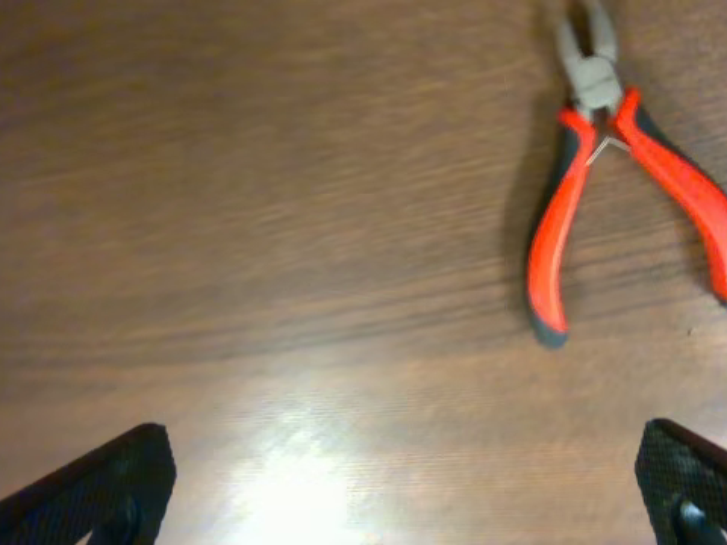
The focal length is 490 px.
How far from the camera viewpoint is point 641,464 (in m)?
0.091

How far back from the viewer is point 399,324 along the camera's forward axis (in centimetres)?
19.7

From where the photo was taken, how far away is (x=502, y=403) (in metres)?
0.196

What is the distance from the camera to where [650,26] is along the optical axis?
0.142 m

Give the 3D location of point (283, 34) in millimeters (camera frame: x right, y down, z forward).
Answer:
(-27, -82, 172)

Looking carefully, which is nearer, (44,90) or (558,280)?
(558,280)

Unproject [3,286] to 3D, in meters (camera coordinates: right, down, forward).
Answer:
(-0.166, 0.007, 0.243)

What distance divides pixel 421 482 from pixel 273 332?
0.310ft

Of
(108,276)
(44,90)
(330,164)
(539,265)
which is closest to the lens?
(539,265)

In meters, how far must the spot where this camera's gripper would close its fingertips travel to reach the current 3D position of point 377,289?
0.103

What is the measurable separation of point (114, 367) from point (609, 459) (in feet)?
0.739

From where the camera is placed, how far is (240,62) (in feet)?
0.590

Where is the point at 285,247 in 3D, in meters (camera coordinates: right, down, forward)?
(-0.030, -0.010, 0.199)

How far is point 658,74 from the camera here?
14.6cm

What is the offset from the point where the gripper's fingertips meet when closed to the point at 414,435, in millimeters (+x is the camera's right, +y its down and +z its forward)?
(14, 37, 117)

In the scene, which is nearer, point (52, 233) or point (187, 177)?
point (187, 177)

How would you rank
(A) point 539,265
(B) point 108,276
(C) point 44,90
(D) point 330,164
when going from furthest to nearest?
(B) point 108,276 → (C) point 44,90 → (D) point 330,164 → (A) point 539,265

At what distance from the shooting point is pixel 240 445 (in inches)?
9.38

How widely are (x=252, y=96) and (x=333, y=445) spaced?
15.1 cm

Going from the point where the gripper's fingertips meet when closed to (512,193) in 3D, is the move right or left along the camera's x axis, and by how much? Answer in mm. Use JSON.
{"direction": "right", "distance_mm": 45}

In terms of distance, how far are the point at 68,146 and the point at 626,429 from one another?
9.90 inches

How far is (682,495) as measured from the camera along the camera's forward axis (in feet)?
0.251

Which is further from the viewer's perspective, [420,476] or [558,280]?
[420,476]

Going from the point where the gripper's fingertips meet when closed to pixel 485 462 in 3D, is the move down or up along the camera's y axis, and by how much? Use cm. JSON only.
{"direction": "down", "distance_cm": 4.8}

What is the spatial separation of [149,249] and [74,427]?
0.377 feet

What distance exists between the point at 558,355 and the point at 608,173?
7.0 centimetres

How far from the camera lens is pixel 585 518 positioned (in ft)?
0.669
